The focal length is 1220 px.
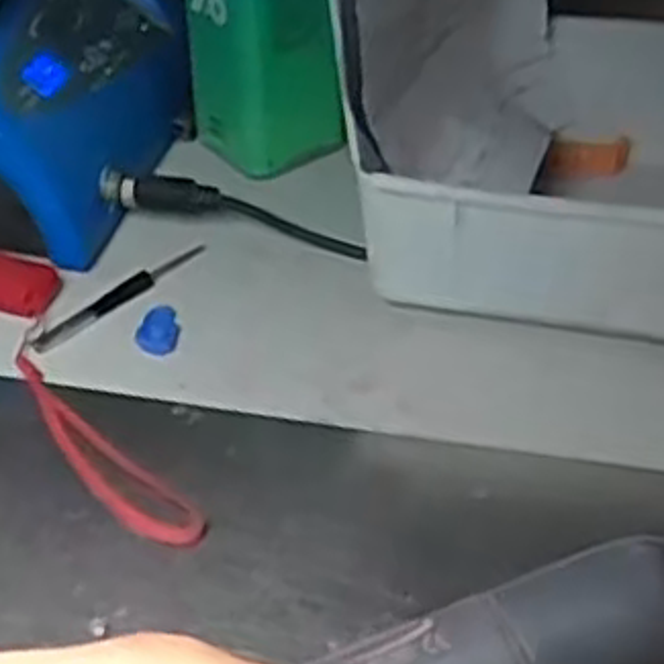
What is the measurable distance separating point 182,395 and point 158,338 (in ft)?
0.096

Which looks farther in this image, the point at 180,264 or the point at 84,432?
the point at 180,264

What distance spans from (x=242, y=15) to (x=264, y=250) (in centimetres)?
10.2

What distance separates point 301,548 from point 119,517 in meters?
0.061

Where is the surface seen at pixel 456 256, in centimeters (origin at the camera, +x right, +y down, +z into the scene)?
(4.5, -2.8, 45.3)

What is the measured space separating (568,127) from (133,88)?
19.7cm

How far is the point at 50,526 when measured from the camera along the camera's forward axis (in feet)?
1.322

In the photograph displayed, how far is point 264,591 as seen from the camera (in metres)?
0.382

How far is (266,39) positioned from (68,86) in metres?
0.089

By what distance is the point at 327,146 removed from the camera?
56.3 centimetres

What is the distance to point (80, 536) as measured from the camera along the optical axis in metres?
0.400

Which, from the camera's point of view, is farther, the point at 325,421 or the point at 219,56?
the point at 219,56

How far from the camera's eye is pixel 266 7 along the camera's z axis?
0.513m

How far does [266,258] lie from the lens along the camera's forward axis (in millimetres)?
515

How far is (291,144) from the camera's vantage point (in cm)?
56.4

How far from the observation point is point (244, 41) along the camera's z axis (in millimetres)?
528

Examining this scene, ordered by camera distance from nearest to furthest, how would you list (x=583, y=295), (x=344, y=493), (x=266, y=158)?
1. (x=344, y=493)
2. (x=583, y=295)
3. (x=266, y=158)

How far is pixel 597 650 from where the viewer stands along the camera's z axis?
18.2 centimetres

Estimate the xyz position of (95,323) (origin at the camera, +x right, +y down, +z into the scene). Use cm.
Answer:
(-9.4, -0.3, 47.6)

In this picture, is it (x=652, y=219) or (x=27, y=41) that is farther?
(x=27, y=41)

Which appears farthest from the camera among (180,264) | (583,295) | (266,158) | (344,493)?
(266,158)

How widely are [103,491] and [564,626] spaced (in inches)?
9.92

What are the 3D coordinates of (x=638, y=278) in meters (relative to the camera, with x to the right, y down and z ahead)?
(0.105, -0.019, 0.437)
